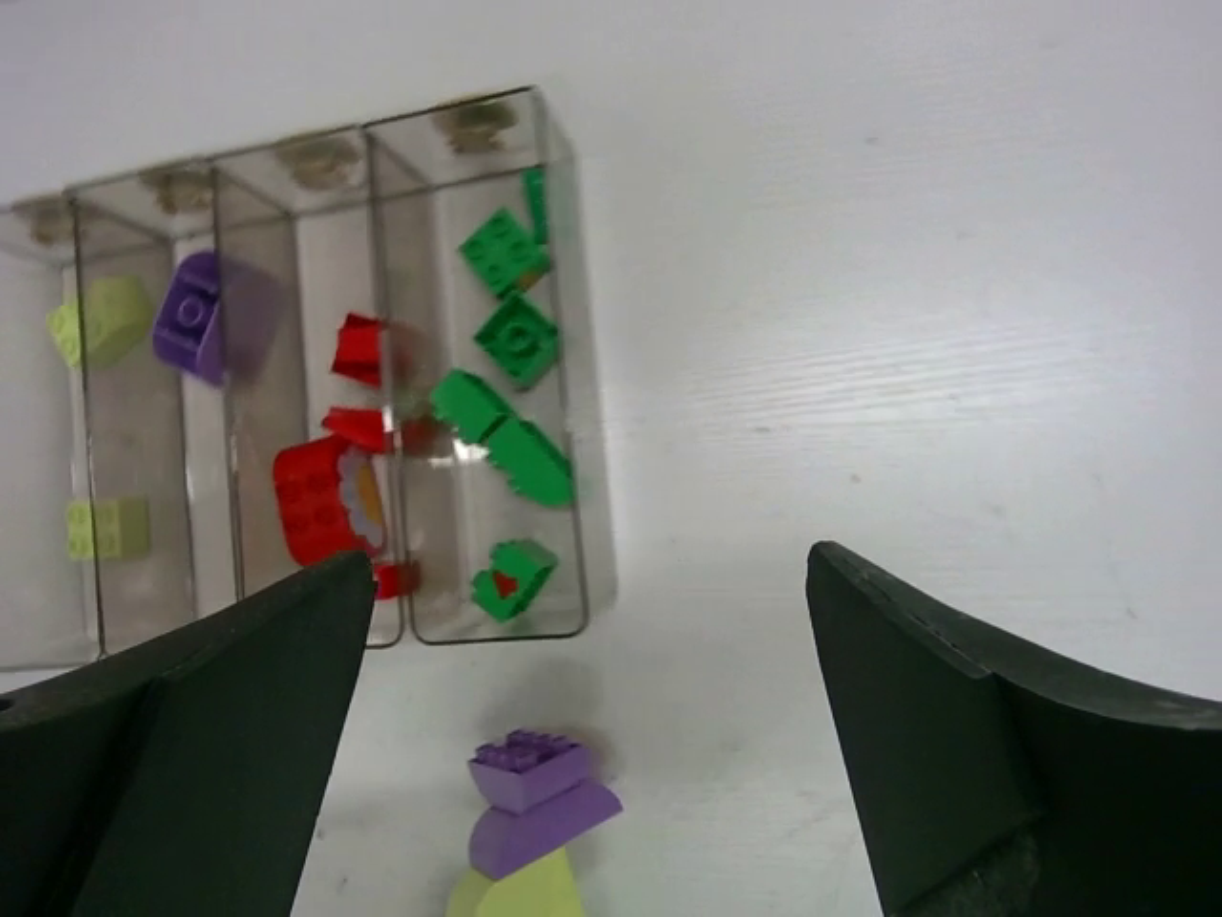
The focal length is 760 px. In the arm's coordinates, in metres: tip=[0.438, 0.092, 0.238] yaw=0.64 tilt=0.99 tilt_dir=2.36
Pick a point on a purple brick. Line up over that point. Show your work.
Purple brick: at (506, 841)
Where the gripper would land: (706, 548)
Gap right in the picture ≈ -0.077 m
Gap up in the picture ≈ -0.117 m
Picture right, in the arm's axes = (cos(yaw), sin(yaw)) = (cos(0.64), sin(0.64)) = (0.802, 0.597)
Picture up, in the arm's axes = (-sin(yaw), cos(yaw)) = (-0.597, 0.802)
Move = gap right × picture right + gap up × picture up = -0.077 × (0.802, 0.597) + (-0.117) × (-0.597, 0.802) = (0.008, -0.140) m
New position = tip + move = (0.438, 0.092) + (0.008, -0.140) = (0.446, -0.048) m
Distance to move = √(0.008² + (-0.140)²) = 0.140 m
Lined up already (within 0.02 m)? 0.140 ≥ 0.02, so no
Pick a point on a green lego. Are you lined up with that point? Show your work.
Green lego: at (520, 335)
Where the gripper would land: (706, 548)
Gap right in the picture ≈ -0.082 m
Gap up in the picture ≈ 0.101 m
Picture right, in the arm's axes = (cos(yaw), sin(yaw)) = (cos(0.64), sin(0.64)) = (0.802, 0.597)
Picture up, in the arm's axes = (-sin(yaw), cos(yaw)) = (-0.597, 0.802)
Move = gap right × picture right + gap up × picture up = -0.082 × (0.802, 0.597) + 0.101 × (-0.597, 0.802) = (-0.126, 0.032) m
New position = tip + move = (0.438, 0.092) + (-0.126, 0.032) = (0.312, 0.124) m
Distance to move = √((-0.126)² + 0.032²) = 0.130 m
Lined up (within 0.02 m)? 0.130 ≥ 0.02, so no
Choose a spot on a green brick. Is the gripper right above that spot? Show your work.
Green brick: at (121, 516)
Where the gripper would land: (706, 548)
Gap right in the picture ≈ -0.312 m
Gap up in the picture ≈ 0.020 m
Picture right, in the arm's axes = (cos(yaw), sin(yaw)) = (cos(0.64), sin(0.64)) = (0.802, 0.597)
Picture up, in the arm's axes = (-sin(yaw), cos(yaw)) = (-0.597, 0.802)
Move = gap right × picture right + gap up × picture up = -0.312 × (0.802, 0.597) + 0.020 × (-0.597, 0.802) = (-0.262, -0.170) m
New position = tip + move = (0.438, 0.092) + (-0.262, -0.170) = (0.176, -0.078) m
Distance to move = √((-0.262)² + (-0.170)²) = 0.312 m
Lined up (within 0.02 m)? 0.312 ≥ 0.02, so no
